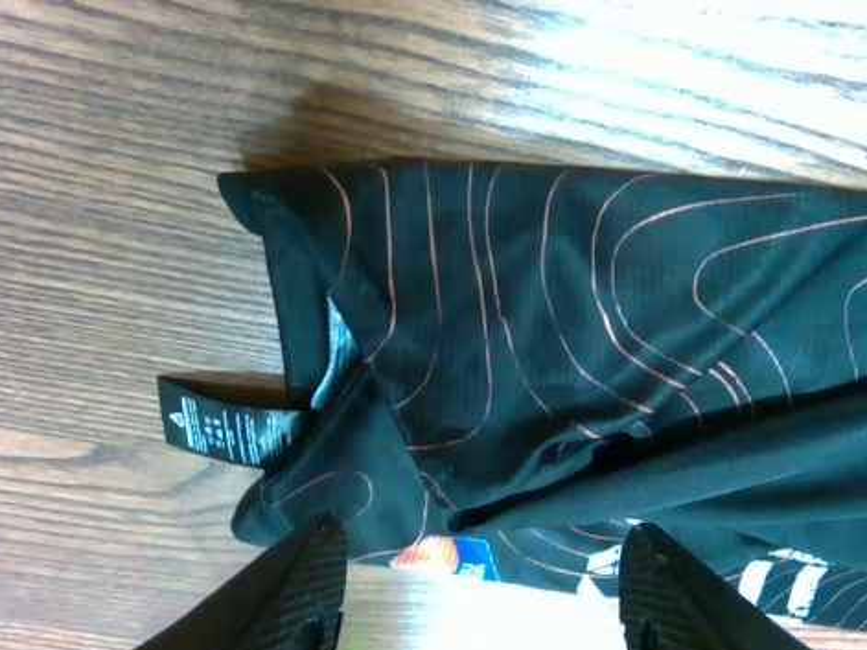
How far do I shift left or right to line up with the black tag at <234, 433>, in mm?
82 left
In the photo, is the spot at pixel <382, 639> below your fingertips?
Yes.
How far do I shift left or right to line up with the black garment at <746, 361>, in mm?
76 right
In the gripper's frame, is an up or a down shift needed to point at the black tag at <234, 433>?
down
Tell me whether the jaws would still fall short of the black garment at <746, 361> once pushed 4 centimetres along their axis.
Yes.
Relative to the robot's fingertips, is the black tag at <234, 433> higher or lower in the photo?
Higher.
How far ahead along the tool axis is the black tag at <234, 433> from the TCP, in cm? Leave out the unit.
9.0
